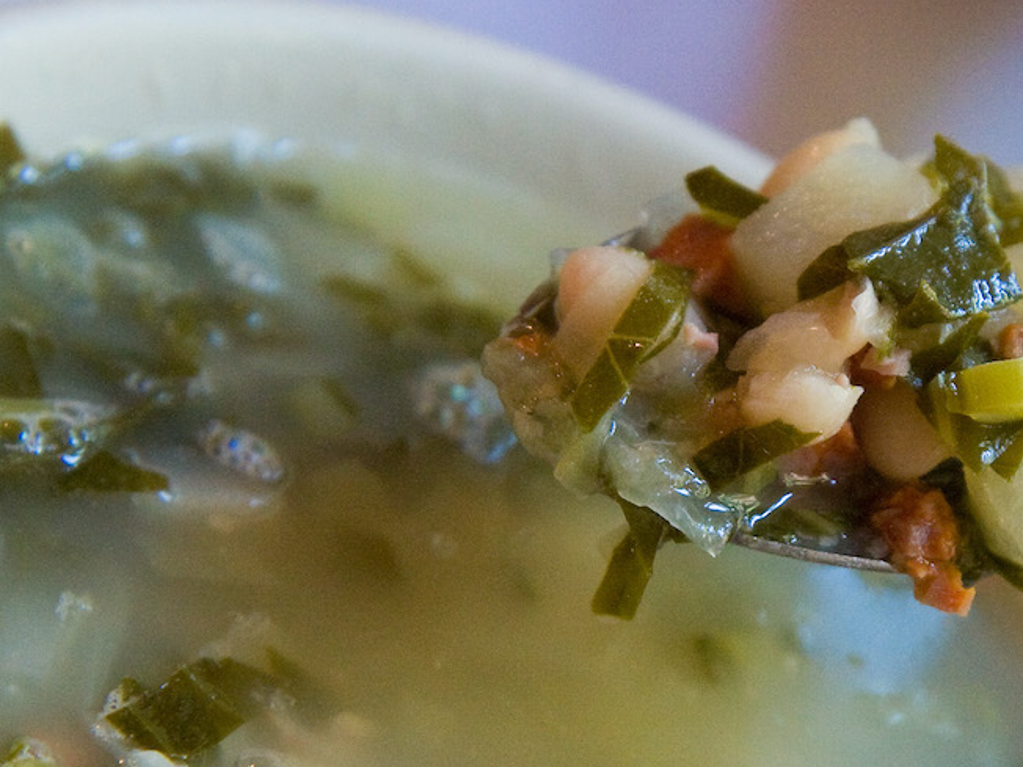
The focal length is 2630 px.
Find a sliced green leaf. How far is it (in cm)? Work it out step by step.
Location: (926, 261)
Edge pixels: (802, 275), (1003, 251)
Span in the image = √((1003 − 802)² + (275 − 251)²) = 202 px
True span ≈ 1.6 cm
Depth = focal length × true span ÷ span in the image = 2630 × 1.6 ÷ 202 = 20.8 cm
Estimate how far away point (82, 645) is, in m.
0.208
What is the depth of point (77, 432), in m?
0.223
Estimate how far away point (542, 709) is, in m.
0.223
